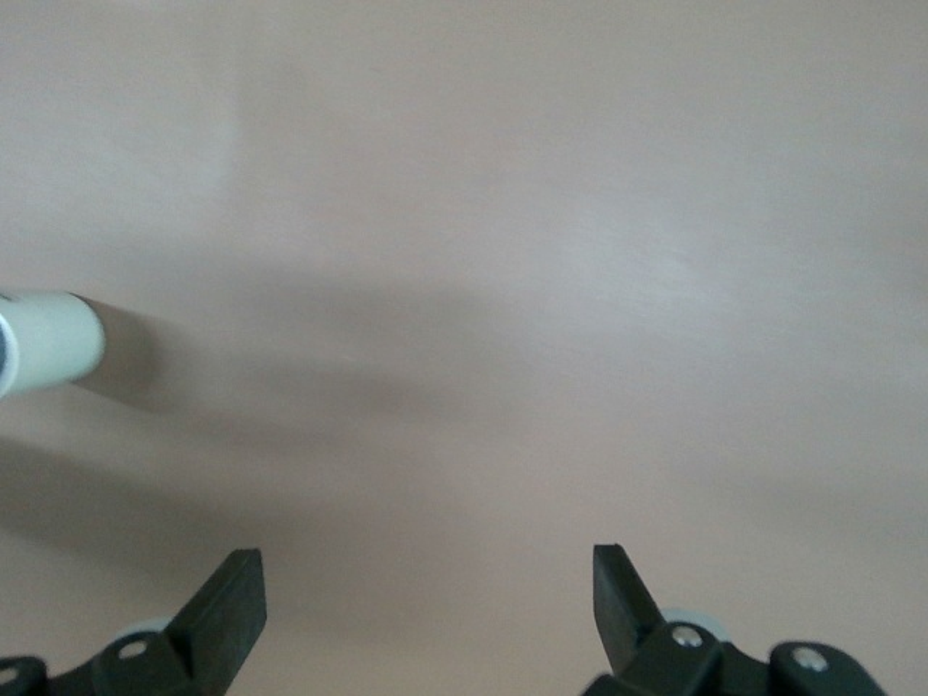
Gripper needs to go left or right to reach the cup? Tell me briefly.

Measured against the claw, the cup lies left.

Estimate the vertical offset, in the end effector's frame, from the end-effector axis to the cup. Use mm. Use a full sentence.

Looking through the wrist camera, the vertical separation between the gripper's forward line and the cup is 36 millimeters up.

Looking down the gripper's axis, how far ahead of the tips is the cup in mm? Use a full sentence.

Along the tool axis, the cup sits beyond the tool tip by 268 millimeters.

